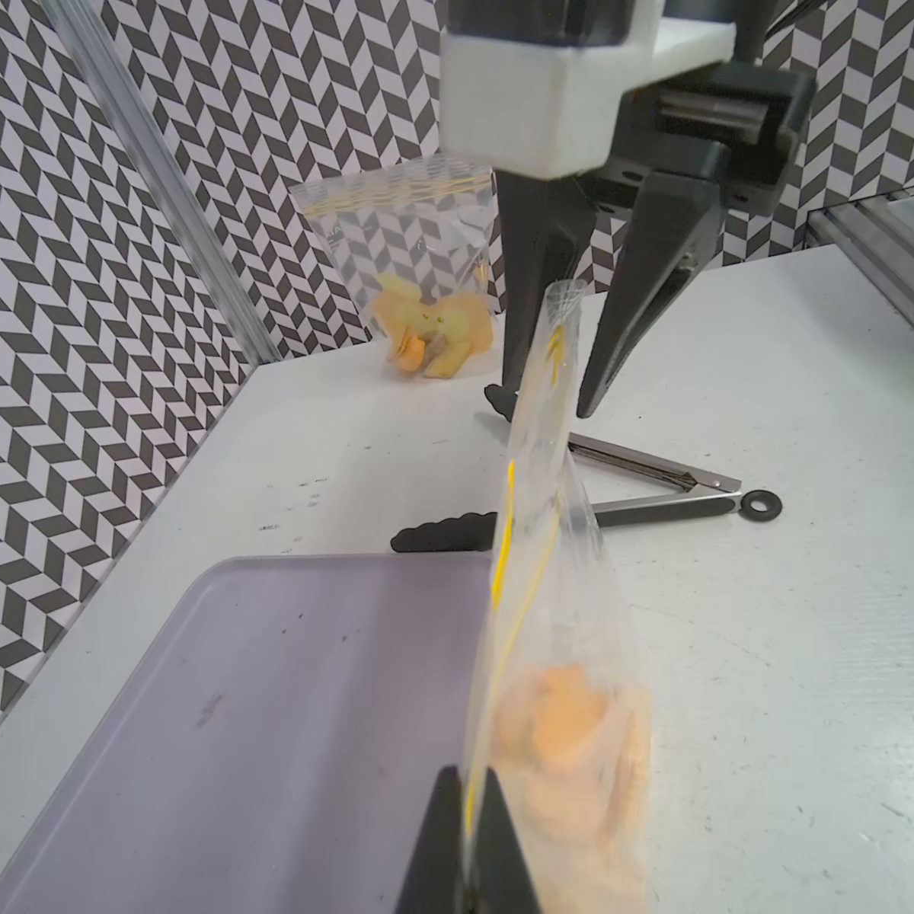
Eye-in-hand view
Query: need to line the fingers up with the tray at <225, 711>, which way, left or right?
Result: Left
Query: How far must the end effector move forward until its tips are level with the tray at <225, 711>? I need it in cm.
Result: Roughly 17.2 cm
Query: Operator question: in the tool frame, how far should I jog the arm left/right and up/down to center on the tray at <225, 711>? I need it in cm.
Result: Left by 13.9 cm and down by 18.7 cm
